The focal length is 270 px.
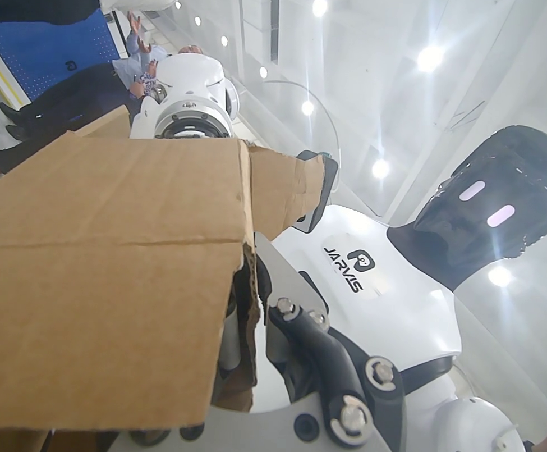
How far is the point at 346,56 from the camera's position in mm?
4358

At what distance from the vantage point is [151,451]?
0.048m

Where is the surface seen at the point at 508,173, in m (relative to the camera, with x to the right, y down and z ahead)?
(0.317, -0.071, 0.372)

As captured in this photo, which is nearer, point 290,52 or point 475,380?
point 475,380

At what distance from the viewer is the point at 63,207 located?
7.7 centimetres

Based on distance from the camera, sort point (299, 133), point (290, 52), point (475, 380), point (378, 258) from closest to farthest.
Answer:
point (378, 258) < point (475, 380) < point (290, 52) < point (299, 133)

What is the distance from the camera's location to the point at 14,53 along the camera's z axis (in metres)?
1.927

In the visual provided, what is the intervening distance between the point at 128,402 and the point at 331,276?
0.310m

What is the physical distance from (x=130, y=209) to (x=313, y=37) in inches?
217.74

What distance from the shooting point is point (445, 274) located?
1.393ft

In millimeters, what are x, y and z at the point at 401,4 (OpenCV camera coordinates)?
(1701, -2918, 3588)

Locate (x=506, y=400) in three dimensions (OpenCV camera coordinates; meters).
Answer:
(3.243, 2.392, 3.568)

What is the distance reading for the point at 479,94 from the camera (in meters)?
3.520

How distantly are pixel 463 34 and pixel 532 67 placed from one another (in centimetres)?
88.9

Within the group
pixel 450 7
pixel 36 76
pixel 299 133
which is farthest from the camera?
pixel 299 133

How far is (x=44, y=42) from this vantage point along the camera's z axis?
199.5 centimetres

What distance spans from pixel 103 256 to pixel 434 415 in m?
0.417

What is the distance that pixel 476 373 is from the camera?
384.7 centimetres

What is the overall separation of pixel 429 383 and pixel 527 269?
3.991 m

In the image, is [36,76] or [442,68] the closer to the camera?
[36,76]

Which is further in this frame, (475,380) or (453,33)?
(475,380)

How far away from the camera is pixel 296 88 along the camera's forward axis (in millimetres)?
5244

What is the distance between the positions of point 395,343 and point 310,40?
5435 mm
